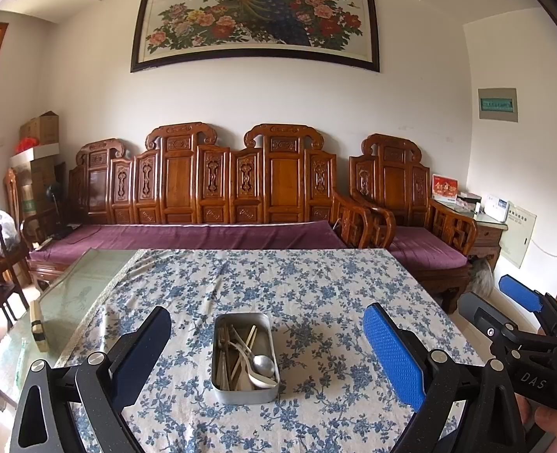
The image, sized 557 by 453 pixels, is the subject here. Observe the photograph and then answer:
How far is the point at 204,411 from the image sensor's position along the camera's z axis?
322mm

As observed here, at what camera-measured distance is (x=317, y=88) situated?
143.9 centimetres

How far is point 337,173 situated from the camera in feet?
5.189

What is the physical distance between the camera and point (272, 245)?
1220mm

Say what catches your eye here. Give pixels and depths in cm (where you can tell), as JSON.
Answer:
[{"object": "cloth", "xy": [307, 286], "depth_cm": 72.2}, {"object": "metal spoon", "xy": [263, 365], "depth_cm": 41.5}, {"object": "carved wooden sofa", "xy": [210, 193], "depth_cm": 151.9}, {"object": "small box", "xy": [39, 327]}, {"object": "rectangular metal tin", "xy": [246, 394], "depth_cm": 33.1}, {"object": "glass-topped table", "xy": [73, 286]}]

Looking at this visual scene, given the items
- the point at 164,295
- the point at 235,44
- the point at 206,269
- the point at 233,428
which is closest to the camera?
the point at 233,428

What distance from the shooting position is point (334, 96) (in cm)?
146.4

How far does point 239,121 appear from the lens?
1488 mm

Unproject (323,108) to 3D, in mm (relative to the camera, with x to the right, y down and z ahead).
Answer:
(316, -812, 1491)

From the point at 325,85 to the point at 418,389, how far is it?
174.3 centimetres

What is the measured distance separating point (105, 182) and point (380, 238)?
6.206 ft

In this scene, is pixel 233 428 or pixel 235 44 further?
pixel 235 44

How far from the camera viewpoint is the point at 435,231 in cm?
150.9

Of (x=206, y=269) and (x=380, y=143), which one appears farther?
(x=380, y=143)

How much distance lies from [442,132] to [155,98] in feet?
7.349

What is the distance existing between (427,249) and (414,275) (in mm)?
223

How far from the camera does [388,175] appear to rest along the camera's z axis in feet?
5.200

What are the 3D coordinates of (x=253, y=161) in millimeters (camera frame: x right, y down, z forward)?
(-160, -427, 1522)
